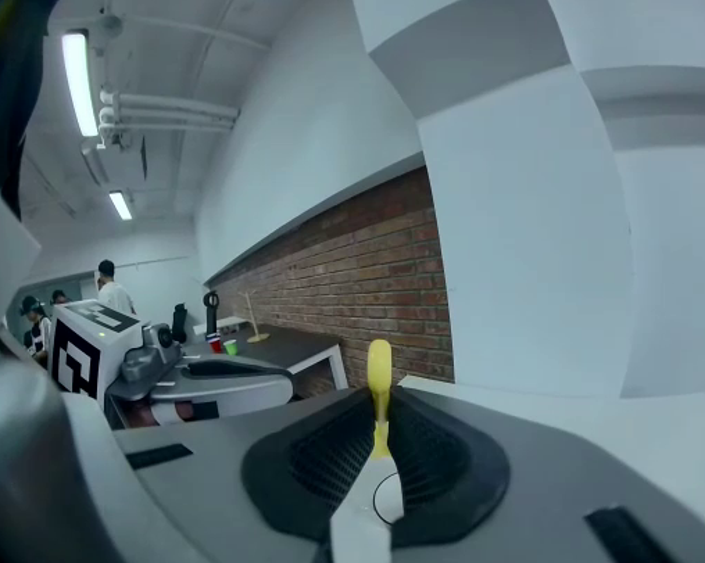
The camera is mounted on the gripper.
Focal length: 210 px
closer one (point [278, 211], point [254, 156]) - point [278, 211]
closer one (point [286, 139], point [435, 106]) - point [435, 106]
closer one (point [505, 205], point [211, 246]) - point [505, 205]
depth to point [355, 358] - 106.8 centimetres
